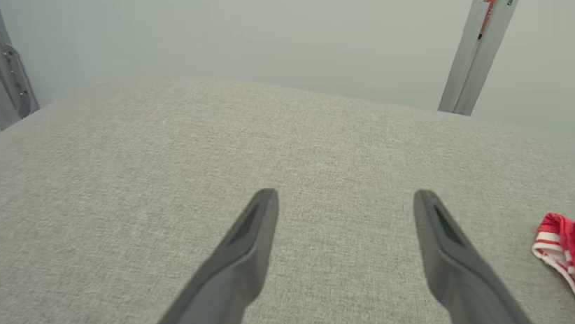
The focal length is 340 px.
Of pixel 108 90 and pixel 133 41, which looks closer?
pixel 108 90

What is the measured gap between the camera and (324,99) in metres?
0.414

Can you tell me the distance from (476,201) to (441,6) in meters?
0.491

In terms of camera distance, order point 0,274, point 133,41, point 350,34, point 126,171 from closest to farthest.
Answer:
point 0,274
point 126,171
point 350,34
point 133,41

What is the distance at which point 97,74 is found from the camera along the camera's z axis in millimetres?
850

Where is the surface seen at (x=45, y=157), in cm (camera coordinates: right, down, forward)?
(-19.2, -0.3, 29.7)

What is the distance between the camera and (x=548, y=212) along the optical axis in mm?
244

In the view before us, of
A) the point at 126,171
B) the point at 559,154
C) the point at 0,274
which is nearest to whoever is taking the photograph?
the point at 0,274

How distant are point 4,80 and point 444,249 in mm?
1059

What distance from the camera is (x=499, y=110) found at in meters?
0.678

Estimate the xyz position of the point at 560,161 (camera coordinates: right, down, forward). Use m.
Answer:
(0.281, -0.002, 0.314)

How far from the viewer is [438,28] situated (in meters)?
0.624

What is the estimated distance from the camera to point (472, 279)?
6.7 cm

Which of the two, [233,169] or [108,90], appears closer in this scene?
[233,169]

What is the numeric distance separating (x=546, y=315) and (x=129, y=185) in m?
0.290

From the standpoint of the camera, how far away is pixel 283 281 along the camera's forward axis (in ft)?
0.641

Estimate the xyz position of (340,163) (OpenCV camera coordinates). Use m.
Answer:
(0.046, 0.001, 0.289)

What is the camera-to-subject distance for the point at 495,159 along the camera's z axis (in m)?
0.308

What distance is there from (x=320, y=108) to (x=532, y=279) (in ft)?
0.868

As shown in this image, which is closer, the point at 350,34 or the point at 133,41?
the point at 350,34

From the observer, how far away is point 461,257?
0.238ft

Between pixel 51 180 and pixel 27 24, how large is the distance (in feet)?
2.442

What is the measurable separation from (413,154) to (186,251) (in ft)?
0.687
